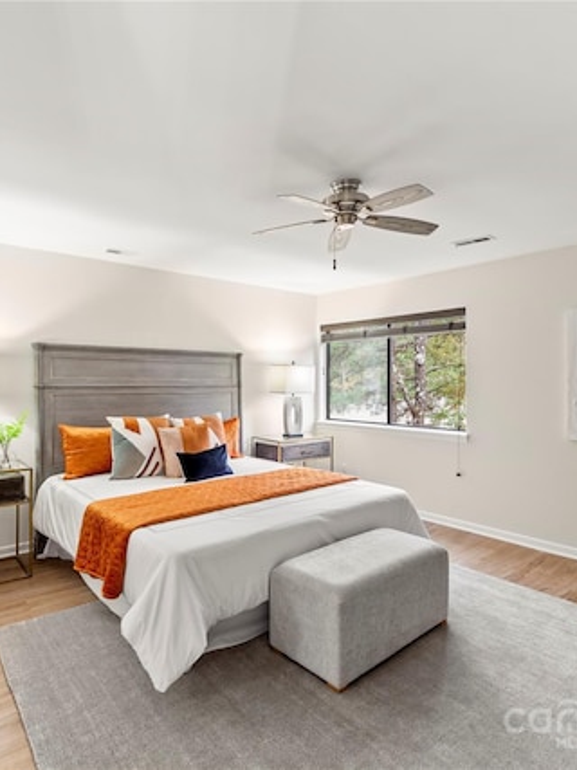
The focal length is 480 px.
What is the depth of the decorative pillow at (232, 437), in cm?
453.3
